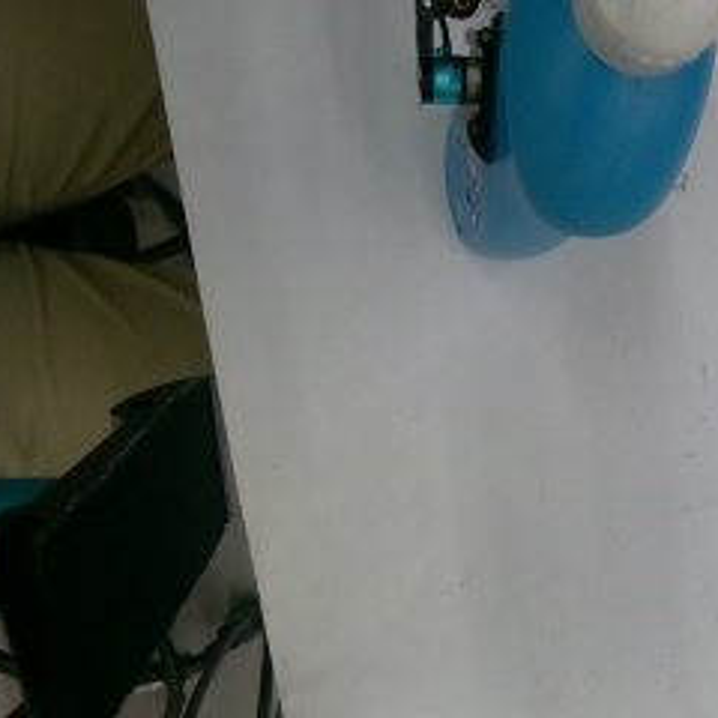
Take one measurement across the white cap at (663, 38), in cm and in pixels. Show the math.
Physical size ≈ 2.6 cm
Edge pixels: (584, 38), (713, 38)
Apparent size = 713 - 584 = 129 px
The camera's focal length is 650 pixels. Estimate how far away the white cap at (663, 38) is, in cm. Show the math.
Depth = focal length * physical size / apparent size = 650 * 2.6 / 129 = 13.1 cm
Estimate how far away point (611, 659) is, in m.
0.322
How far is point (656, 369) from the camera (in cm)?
32.5
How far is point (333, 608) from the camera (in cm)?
31.4
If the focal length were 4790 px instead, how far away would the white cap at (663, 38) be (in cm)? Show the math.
Depth = focal length * physical size / apparent size = 4790 * 2.6 / 129 = 96.5 cm
